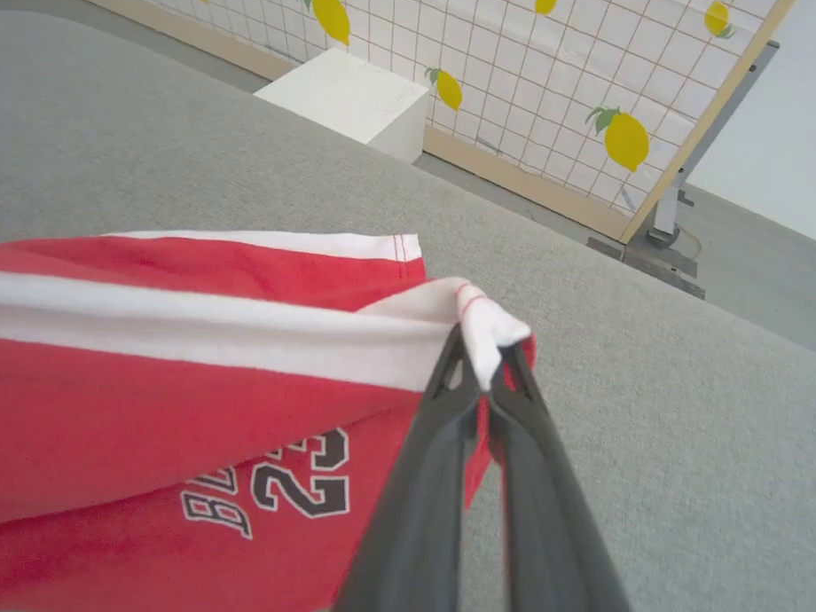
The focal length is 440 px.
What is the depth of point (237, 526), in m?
0.15
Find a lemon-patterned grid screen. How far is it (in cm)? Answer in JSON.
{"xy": [519, 54], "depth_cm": 71.0}
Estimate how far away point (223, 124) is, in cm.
34.3
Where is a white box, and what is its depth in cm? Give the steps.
Location: (346, 98)
Edges: (292, 69), (424, 127)
Size in the image = √((424 - 292)² + (127 - 69)²) = 144 px
Actual size ≈ 25.4 cm
Depth = focal length · actual size / size in the image = 440 · 25.4 / 144 = 77.6 cm
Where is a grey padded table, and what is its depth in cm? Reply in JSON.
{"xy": [696, 435], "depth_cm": 25.9}
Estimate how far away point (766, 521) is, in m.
0.24
